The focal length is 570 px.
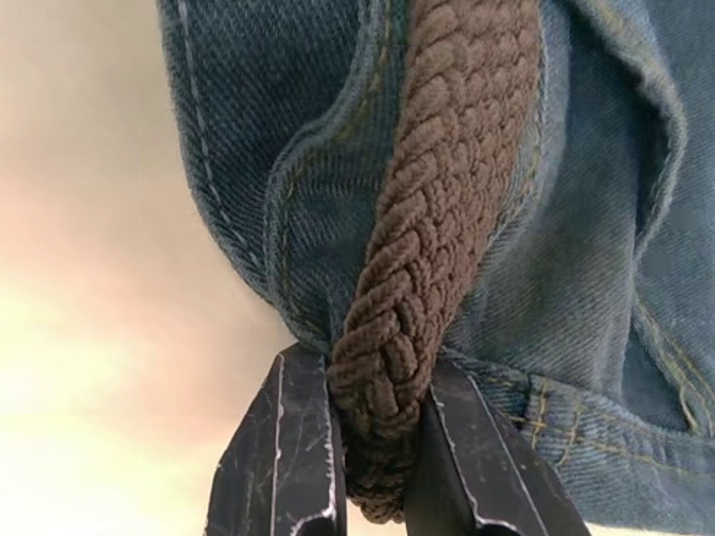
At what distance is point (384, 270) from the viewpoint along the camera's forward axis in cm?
7.1

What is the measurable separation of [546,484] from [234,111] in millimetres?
69

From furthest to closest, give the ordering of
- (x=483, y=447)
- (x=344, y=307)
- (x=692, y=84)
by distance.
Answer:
(x=692, y=84)
(x=344, y=307)
(x=483, y=447)

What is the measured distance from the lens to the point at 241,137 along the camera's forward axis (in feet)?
0.298

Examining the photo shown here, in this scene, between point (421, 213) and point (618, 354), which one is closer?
point (421, 213)

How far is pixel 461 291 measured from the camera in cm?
7.6

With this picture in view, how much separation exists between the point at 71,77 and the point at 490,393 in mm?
91

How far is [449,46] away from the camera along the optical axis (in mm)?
73

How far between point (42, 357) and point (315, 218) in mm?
56

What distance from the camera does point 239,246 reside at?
94 millimetres

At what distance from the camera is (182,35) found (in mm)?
87

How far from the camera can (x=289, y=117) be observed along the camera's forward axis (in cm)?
9.1

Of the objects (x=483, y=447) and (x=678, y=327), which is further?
(x=678, y=327)

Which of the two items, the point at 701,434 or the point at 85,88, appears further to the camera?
the point at 701,434

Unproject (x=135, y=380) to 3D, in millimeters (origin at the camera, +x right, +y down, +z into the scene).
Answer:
(-42, 21, 103)

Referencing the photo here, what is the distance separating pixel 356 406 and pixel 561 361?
1.96 inches

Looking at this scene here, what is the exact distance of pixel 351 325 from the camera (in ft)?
0.241

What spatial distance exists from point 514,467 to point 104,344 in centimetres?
7.4

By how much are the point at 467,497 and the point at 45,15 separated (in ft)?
0.315

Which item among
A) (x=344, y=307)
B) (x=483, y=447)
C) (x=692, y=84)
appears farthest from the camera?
(x=692, y=84)

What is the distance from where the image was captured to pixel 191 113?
89 millimetres

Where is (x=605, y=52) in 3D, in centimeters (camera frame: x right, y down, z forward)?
(4.7, -4.1, 11.3)

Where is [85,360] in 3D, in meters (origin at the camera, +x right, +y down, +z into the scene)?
(-0.050, 0.017, 0.100)
